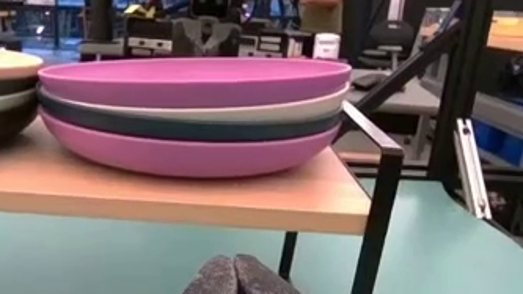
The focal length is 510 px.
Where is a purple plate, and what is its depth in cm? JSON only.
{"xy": [87, 87], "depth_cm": 25.0}
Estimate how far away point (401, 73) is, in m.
0.69
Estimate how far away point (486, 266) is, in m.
0.51
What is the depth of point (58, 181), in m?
0.26
